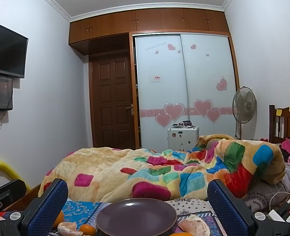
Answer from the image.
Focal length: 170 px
The dark purple plate at pixel (137, 218): less than 0.8 m from camera?
Answer: yes
What's the camera depth reading for the spot at pixel (72, 175), in m?
Answer: 0.76 m
distance from camera to the spot at pixel (85, 44), in m?
Answer: 2.48 m
